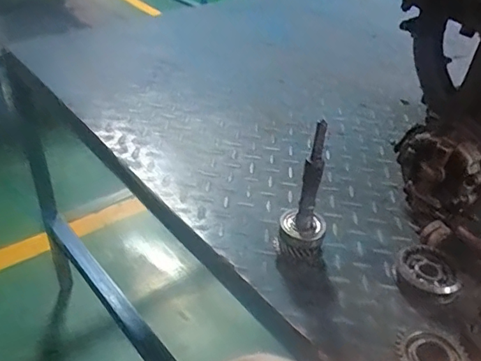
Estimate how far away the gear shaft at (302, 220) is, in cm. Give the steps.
Edges: (317, 123), (311, 261)
Physical size ≈ 15.2 cm
Size in the image = √((317 − 311)² + (261 − 123)²) = 138 px
Focal length ≈ 510 px
Depth = focal length × physical size / size in the image = 510 × 15.2 / 138 = 56.2 cm
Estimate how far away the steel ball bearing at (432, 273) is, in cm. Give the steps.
Edges: (404, 248), (450, 294)
Physical size ≈ 7.5 cm
Size in the image = √((450 − 404)² + (294 − 248)²) = 65 px
Depth = focal length × physical size / size in the image = 510 × 7.5 / 65 = 58.8 cm
